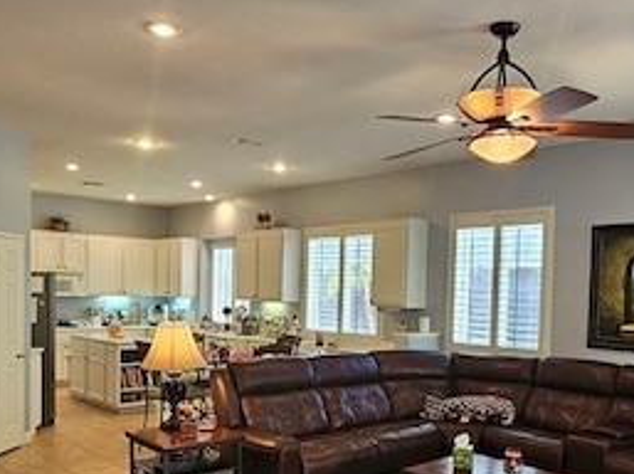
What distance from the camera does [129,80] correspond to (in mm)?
4538

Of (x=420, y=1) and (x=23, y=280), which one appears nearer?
(x=420, y=1)

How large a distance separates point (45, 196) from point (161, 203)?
1697mm

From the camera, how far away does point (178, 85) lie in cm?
464

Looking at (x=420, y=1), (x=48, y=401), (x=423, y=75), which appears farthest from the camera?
(x=48, y=401)

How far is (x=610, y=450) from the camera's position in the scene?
178 inches

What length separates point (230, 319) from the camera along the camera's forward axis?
9894 mm

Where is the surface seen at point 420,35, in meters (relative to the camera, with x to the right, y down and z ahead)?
(0.55, -1.01, 3.66)

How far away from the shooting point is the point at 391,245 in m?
7.17

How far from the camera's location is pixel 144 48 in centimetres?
395

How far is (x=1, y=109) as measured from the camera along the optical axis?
5.46m

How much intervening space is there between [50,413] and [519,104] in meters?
6.20

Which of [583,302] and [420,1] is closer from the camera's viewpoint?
[420,1]

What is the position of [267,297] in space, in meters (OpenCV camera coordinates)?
(-0.63, 0.84, 8.84)

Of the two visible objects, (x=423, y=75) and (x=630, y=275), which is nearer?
(x=423, y=75)

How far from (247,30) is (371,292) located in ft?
13.7

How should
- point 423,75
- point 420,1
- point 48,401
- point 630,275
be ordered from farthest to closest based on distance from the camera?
point 48,401
point 630,275
point 423,75
point 420,1

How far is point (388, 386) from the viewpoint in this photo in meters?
5.87

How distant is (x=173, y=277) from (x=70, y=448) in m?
4.51

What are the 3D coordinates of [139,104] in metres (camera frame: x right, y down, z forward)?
(-1.28, -0.92, 5.16)

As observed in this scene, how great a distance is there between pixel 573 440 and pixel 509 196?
2.63 meters

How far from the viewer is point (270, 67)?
13.9ft

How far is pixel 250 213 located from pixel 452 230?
3.58 meters
